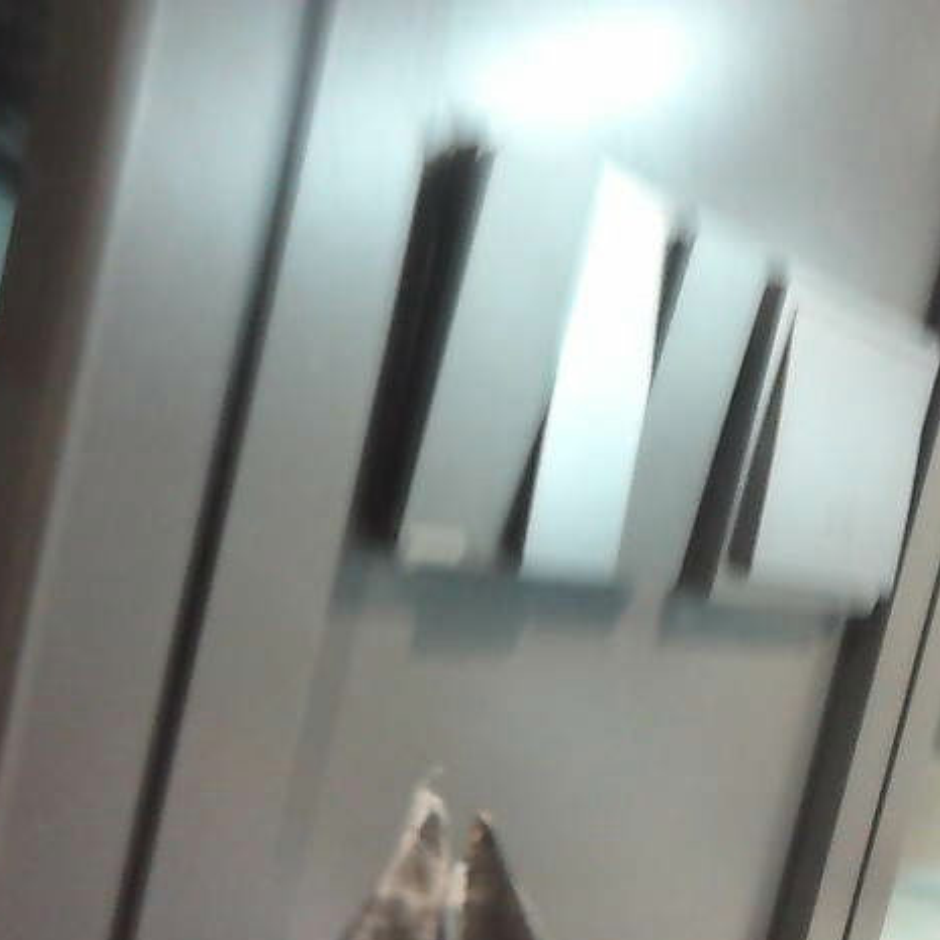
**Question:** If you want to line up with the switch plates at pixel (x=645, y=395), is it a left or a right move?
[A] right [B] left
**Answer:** [A] right

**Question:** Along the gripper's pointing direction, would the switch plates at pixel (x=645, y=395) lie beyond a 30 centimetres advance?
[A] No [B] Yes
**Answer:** [A] No

